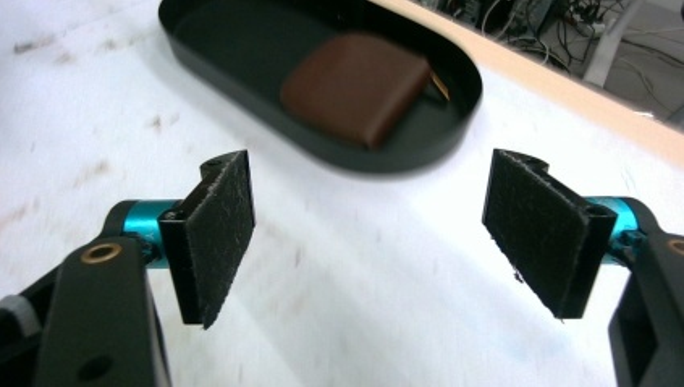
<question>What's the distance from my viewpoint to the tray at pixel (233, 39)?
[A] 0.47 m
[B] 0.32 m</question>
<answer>[B]</answer>
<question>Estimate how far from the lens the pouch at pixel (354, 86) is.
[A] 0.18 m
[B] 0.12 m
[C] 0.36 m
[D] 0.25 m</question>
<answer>[D]</answer>
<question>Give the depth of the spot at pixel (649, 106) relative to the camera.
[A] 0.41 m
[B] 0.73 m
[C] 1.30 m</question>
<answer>[C]</answer>
